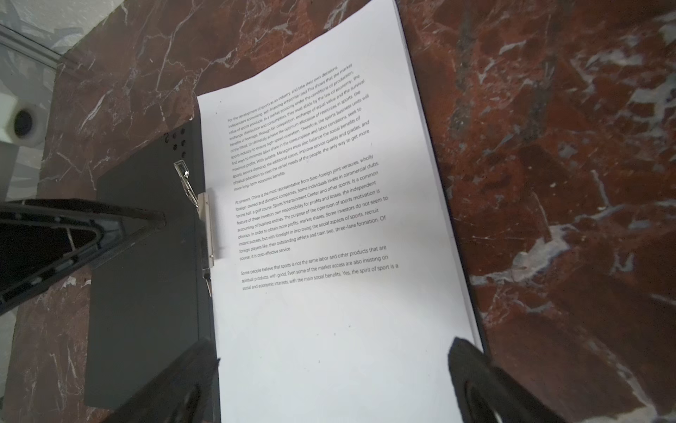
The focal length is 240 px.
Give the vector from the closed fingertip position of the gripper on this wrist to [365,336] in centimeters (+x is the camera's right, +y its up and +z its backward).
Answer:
(2.7, -3.4, -8.0)

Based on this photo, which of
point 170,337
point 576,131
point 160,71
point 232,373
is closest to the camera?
point 576,131

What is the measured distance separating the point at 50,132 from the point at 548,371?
33.81 inches

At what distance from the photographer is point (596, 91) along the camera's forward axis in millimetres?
136

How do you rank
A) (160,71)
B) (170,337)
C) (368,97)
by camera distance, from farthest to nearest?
(160,71)
(170,337)
(368,97)

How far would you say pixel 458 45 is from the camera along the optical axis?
172 millimetres

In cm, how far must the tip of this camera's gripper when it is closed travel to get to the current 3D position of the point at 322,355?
10.7

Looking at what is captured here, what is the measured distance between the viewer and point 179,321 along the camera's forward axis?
0.258m

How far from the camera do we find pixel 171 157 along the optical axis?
0.303 meters

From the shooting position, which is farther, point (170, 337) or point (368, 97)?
point (170, 337)

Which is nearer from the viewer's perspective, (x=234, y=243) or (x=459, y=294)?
(x=459, y=294)

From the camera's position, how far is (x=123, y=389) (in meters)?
0.286

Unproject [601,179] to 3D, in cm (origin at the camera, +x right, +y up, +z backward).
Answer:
(15.0, 1.7, -13.1)

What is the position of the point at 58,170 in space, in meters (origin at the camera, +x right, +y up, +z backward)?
(-0.535, 0.079, -0.468)

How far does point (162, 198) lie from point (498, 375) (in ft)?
1.157

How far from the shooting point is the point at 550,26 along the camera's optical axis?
0.150 meters

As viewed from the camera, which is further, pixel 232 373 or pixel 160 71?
pixel 160 71

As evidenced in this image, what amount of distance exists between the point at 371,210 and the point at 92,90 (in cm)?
58.6

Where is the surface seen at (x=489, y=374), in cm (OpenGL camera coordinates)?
(4.9, -4.6, -7.2)

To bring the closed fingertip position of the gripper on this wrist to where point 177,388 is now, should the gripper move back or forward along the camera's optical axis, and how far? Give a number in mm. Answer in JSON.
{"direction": "back", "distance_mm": 23}

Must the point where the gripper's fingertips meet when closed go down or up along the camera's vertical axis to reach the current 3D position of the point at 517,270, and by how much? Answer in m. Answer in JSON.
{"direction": "up", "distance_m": 0.018}

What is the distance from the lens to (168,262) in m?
0.279

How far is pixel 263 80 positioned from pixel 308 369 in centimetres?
26.1

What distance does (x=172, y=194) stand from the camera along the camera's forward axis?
0.292 m

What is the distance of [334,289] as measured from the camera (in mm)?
189

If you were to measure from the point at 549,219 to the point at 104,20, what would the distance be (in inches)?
29.47

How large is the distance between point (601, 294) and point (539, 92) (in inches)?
4.46
